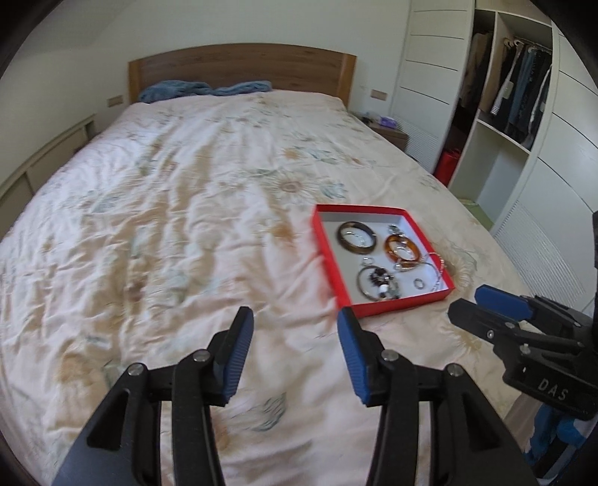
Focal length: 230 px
Q: The spot at [390, 103] is how far from the camera? Measure in centimeters. Digits only.
A: 175.0
Q: How far do you reckon the spot at [307, 328] is from the spot at [194, 70]? Measure in centimeters. Digits only.
A: 190.8
Q: What's the depth to the spot at [484, 234]? Measure in centimeters. Digits only.
A: 46.6
Q: Quick one: the spot at [231, 108] nearer the lens than the spot at [354, 308]? Answer yes or no.
A: no
Q: Compute the depth of the spot at [276, 440] in camera coordinates. Measure in centimeters. Digits only.
A: 16.8
